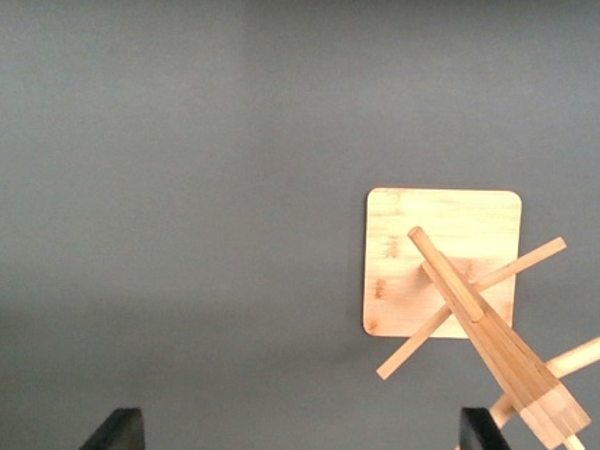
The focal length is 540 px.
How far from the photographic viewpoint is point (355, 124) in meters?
0.571

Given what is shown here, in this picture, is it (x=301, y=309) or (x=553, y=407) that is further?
(x=301, y=309)

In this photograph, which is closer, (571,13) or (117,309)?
(571,13)

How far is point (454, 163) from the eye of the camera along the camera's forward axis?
0.569 metres

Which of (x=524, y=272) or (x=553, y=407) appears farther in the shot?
(x=524, y=272)

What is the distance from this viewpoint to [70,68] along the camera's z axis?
22.97 inches

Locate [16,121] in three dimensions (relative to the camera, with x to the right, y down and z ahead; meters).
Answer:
(-0.305, -0.111, 0.594)

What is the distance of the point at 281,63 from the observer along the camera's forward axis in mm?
569

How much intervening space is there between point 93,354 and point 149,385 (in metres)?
0.072

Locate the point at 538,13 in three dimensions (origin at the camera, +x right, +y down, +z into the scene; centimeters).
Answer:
(24.6, -21.8, 54.5)

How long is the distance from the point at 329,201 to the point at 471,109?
17.9 cm

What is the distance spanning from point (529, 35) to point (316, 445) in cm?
50.7

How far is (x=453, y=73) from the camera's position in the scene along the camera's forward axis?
558 mm

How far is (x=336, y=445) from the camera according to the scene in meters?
0.617

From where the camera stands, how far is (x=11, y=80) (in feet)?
1.933

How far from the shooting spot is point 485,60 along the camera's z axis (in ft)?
1.819

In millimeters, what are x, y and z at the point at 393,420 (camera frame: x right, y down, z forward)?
(107, 224, 609)

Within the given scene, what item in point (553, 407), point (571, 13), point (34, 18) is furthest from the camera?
point (34, 18)

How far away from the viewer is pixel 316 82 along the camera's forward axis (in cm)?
56.9

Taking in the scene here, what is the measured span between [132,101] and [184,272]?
19.2 centimetres

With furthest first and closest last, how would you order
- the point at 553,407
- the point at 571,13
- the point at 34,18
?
the point at 34,18 → the point at 571,13 → the point at 553,407

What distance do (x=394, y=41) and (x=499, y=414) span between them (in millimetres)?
411

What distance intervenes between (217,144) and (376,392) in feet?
1.076
